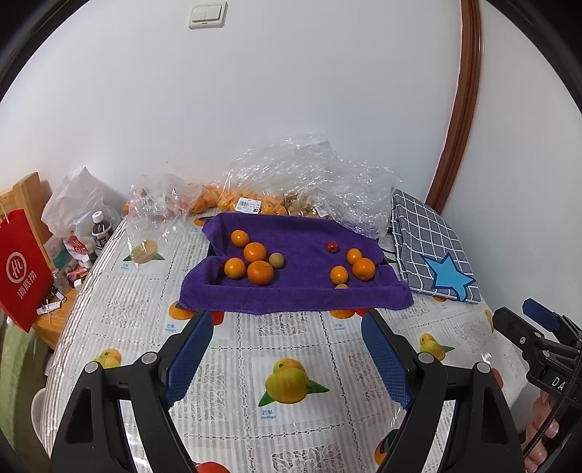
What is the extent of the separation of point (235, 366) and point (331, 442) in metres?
0.153

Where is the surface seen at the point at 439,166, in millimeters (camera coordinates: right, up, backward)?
(544, 308, -626)

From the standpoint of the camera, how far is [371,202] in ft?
1.627

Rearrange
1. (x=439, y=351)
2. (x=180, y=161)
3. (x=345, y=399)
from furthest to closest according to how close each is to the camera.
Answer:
(x=180, y=161), (x=439, y=351), (x=345, y=399)

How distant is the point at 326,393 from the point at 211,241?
303mm

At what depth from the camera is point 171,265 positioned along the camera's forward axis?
366 millimetres

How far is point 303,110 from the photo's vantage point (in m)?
0.496

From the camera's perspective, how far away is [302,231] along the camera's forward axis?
49.1cm

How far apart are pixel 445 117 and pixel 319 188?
55.0 cm

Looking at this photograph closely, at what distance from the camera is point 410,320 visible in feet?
1.130

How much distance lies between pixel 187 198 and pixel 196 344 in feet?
1.474

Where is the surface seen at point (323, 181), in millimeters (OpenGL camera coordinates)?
(87, 175, -525)

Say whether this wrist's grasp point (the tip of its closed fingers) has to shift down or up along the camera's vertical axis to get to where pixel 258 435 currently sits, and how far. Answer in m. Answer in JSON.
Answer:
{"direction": "down", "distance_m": 0.167}

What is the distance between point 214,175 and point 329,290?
1.473 ft

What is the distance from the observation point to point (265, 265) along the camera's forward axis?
355 millimetres

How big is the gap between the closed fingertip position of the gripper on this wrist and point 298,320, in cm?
20.7

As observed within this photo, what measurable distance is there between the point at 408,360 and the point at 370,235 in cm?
43.2

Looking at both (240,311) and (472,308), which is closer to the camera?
(240,311)

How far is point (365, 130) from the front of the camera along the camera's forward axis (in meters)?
0.547

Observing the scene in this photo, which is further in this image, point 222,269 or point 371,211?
point 371,211

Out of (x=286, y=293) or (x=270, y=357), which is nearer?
(x=270, y=357)

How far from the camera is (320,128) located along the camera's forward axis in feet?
1.748

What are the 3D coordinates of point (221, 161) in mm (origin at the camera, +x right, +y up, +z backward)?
(-178, 246, -551)

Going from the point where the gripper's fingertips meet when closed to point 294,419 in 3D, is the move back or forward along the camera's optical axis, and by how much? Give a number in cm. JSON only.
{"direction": "forward", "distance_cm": 7.4}

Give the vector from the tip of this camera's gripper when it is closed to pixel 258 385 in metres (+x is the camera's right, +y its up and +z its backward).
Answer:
(-0.036, -0.125, -0.104)

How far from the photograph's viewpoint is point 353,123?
1.740 feet

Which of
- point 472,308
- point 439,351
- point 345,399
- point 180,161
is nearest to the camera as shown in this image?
point 345,399
